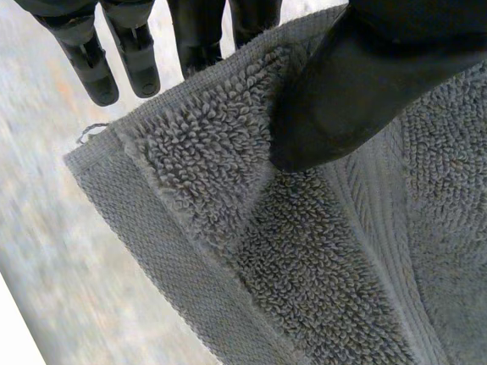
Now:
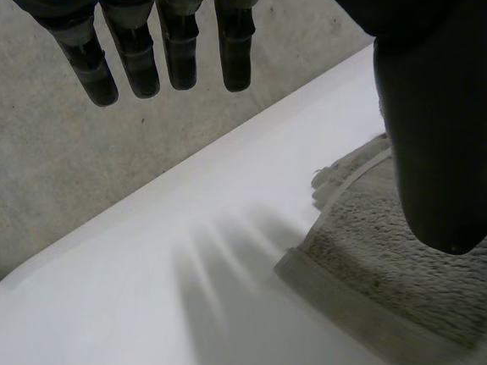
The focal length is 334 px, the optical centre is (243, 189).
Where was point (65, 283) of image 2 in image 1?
out of view
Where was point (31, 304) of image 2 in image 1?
out of view
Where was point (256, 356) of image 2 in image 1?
out of view
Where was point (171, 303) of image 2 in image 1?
out of view
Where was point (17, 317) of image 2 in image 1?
out of view
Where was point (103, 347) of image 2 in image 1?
out of view
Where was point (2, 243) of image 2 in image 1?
out of view
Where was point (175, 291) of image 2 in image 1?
out of view
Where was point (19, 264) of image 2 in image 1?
out of view
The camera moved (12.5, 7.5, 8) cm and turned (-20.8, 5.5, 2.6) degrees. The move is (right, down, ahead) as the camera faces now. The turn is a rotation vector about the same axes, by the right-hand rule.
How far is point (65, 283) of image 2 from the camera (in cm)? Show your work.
Same point in image 1: out of view, so can't triangulate
Depth ≈ 38.6 cm
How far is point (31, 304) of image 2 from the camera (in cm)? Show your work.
Same point in image 1: out of view, so can't triangulate
Depth ≈ 38.2 cm
